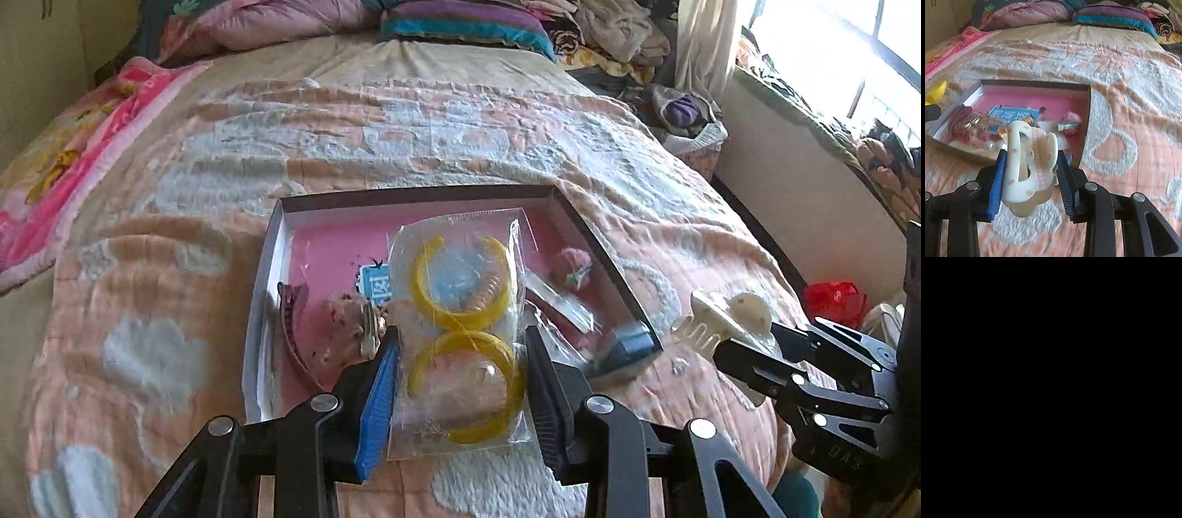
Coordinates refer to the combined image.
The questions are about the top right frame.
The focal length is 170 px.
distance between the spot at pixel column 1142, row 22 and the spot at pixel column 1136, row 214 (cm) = 126.8
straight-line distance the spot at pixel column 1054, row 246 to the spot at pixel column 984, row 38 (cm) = 123.1
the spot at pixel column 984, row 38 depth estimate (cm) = 97.8
